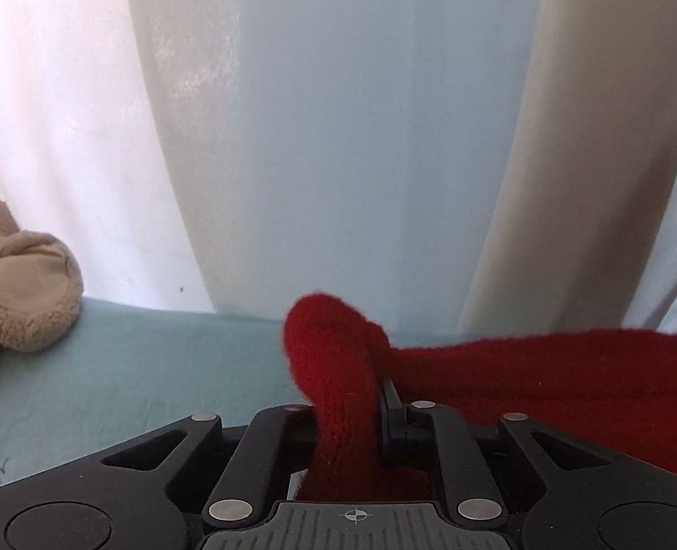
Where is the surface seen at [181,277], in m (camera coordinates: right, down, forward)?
(-0.115, 0.002, 0.297)

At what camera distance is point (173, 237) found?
27.5 cm

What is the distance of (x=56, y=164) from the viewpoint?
0.266m

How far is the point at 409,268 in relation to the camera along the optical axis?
0.812 feet

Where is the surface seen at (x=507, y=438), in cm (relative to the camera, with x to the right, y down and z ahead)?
(3.7, 3.6, 8.3)

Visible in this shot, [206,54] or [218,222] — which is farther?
[218,222]

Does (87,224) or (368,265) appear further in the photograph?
(87,224)

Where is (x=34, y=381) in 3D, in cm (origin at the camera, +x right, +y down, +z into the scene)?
(-19.6, 6.6, 21.5)

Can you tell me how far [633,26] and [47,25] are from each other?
0.324m

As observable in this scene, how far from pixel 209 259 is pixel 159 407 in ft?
0.366

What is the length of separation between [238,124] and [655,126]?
0.702 ft

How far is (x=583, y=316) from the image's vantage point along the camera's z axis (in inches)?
9.39

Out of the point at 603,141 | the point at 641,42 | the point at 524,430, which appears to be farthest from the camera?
the point at 603,141

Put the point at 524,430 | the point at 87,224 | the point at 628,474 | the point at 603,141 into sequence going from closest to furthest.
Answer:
the point at 628,474 < the point at 524,430 < the point at 603,141 < the point at 87,224

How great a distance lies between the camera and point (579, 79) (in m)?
0.145

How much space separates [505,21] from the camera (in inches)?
5.83

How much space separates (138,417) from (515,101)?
24.0cm

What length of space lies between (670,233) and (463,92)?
0.525ft

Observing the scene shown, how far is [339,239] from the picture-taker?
24.5 cm

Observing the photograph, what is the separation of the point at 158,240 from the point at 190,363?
107 mm

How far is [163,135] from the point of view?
222mm

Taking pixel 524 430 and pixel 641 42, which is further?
pixel 641 42

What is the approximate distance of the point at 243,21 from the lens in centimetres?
17.1
